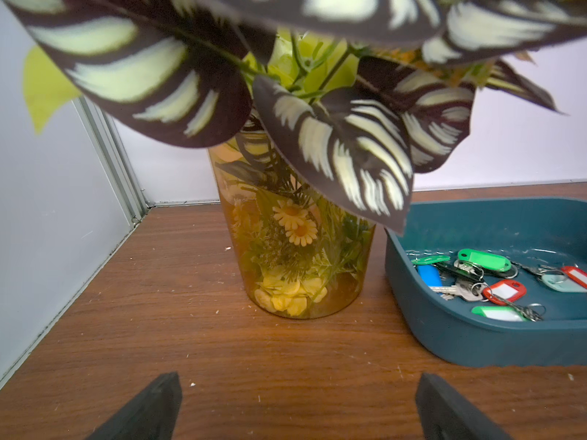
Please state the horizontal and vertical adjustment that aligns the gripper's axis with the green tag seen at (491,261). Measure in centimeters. right: 22.8 cm, down: 6.3 cm
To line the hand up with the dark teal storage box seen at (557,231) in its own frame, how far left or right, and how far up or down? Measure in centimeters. right: 33.5 cm, down: 4.6 cm
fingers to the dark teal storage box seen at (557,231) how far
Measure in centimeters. around 40.3 cm
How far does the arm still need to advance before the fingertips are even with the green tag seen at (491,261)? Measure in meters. around 0.178 m
